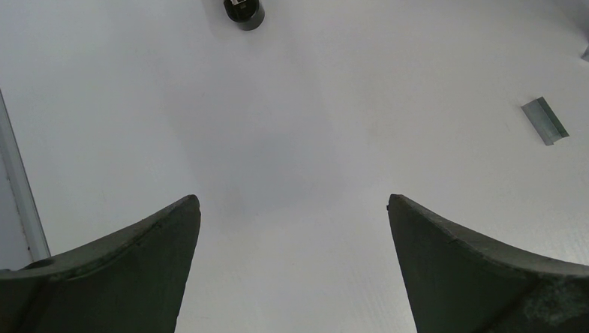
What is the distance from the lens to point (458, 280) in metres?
0.086

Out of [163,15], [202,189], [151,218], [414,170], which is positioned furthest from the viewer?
[163,15]

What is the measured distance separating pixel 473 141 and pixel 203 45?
237mm

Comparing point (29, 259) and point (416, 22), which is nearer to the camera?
point (416, 22)

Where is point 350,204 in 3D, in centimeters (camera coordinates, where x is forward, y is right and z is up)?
(25.3, 4.4, -3.0)

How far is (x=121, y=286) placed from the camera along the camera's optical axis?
0.273 ft

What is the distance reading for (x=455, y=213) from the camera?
9.46 inches

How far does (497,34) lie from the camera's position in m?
0.247

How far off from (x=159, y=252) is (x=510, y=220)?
24.0cm

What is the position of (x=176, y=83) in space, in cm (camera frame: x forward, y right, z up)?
(28.6, -10.4, 7.3)

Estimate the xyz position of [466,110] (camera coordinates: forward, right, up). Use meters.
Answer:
(0.245, 0.132, 0.043)

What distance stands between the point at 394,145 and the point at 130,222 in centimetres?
23.1

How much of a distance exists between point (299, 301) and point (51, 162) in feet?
0.844

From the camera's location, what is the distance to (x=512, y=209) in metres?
0.234

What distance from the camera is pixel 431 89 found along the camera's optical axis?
251 millimetres

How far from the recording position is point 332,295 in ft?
0.817

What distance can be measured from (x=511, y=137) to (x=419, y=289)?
0.603ft

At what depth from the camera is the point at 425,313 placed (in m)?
0.108

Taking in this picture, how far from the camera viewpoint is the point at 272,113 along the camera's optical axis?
0.270 metres

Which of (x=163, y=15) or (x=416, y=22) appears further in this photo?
(x=163, y=15)

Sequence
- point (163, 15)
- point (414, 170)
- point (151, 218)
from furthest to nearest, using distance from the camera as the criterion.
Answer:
point (163, 15)
point (414, 170)
point (151, 218)

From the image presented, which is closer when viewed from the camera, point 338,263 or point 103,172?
point 338,263

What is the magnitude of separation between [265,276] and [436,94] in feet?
0.646
